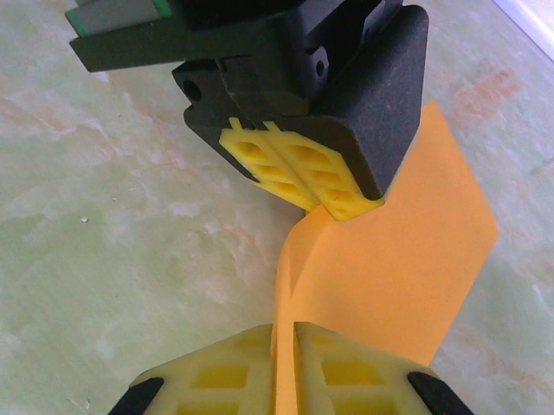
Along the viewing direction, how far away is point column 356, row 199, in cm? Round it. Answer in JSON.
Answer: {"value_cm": 10}
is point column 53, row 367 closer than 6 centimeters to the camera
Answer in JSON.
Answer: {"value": false}
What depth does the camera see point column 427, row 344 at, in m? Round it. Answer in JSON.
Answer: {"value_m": 0.17}
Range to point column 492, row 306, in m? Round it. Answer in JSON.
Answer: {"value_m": 0.20}
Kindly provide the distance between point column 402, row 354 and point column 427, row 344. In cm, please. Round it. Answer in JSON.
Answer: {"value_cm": 2}
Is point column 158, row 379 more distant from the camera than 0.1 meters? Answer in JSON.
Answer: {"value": false}
